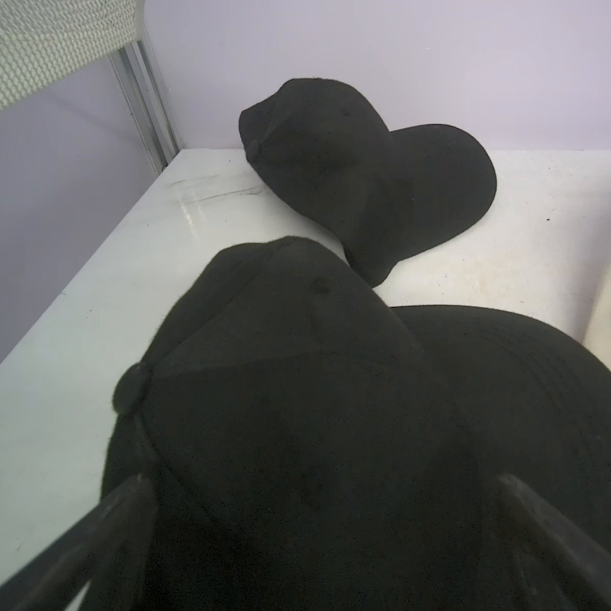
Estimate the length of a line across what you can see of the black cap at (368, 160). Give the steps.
Physical span ≈ 17.7 cm
Endpoints: (287, 81), (449, 238)
Span in the image = √((449 − 287)² + (238 − 81)²) = 226 px
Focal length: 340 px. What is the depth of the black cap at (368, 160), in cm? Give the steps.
Distance from the camera = focal length × physical span / span in the image = 340 × 17.7 / 226 = 26.6 cm
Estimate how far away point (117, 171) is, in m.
0.382
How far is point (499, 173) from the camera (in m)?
0.331
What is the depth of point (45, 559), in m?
0.065
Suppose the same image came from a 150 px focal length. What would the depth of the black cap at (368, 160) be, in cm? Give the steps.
Distance from the camera = focal length × physical span / span in the image = 150 × 17.7 / 226 = 11.7 cm
